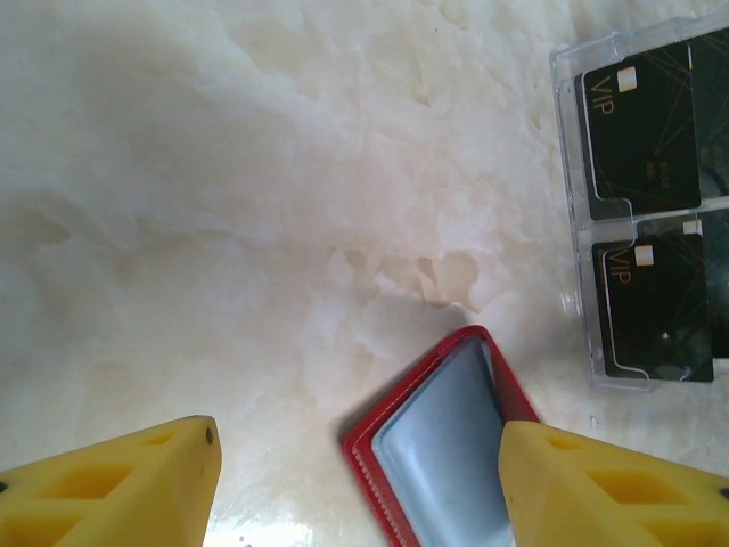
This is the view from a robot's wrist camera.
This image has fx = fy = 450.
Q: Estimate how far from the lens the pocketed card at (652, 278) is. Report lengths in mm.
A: Roughly 253 mm
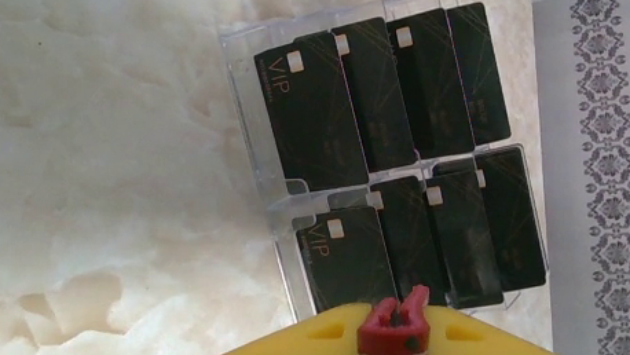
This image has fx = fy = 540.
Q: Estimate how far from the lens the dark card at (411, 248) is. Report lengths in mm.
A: Roughly 317 mm
